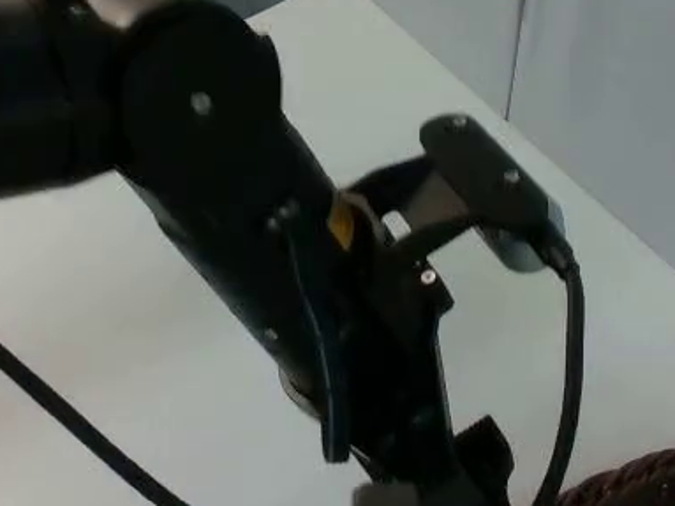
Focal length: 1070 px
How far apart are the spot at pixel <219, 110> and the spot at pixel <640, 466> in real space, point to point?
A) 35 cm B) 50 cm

A

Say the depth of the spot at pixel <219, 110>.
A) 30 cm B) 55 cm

A

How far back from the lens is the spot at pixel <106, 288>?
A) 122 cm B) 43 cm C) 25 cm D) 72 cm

D

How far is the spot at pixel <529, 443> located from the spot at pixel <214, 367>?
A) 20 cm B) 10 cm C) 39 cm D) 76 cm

A

